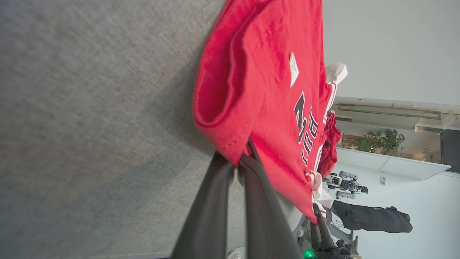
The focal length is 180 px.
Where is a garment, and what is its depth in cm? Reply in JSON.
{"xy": [360, 217], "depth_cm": 151.2}
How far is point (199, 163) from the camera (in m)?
0.110
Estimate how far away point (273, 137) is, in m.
0.146
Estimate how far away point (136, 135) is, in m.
0.075
